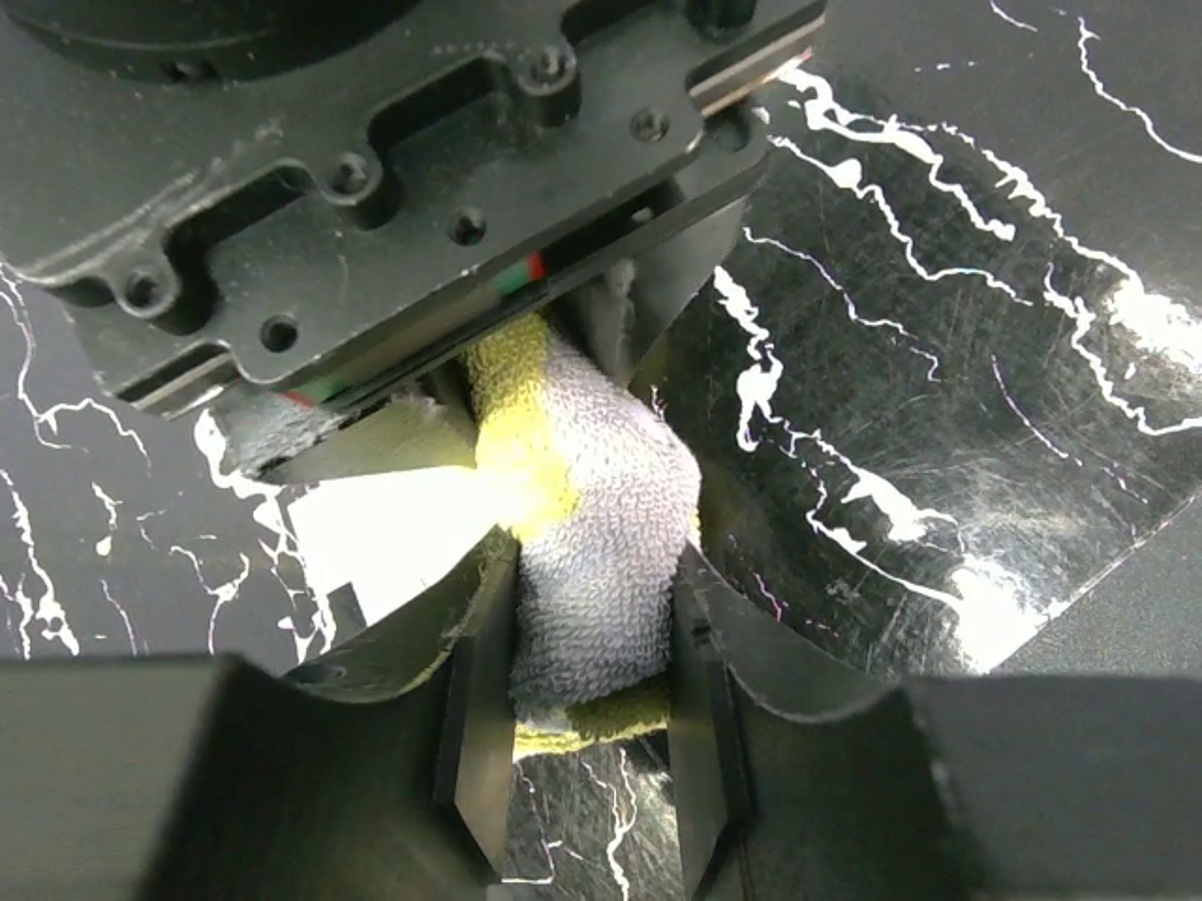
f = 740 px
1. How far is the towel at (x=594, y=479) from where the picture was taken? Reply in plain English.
Close to 5.0 inches.
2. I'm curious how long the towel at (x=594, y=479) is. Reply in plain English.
I'd say 2.9 inches.
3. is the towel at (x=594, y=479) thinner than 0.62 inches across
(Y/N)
N
